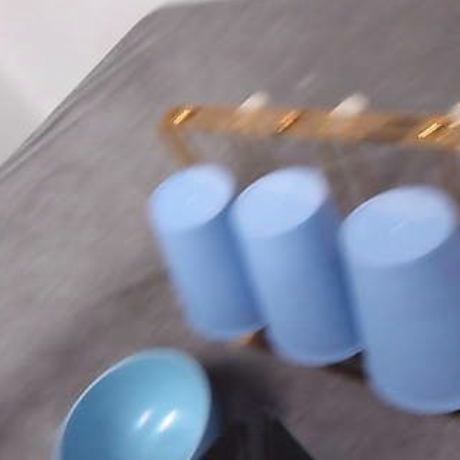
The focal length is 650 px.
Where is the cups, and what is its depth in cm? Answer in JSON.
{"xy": [420, 318], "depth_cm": 32.4}
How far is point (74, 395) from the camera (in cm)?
56.5
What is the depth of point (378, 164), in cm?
58.1
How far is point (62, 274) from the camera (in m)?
0.690
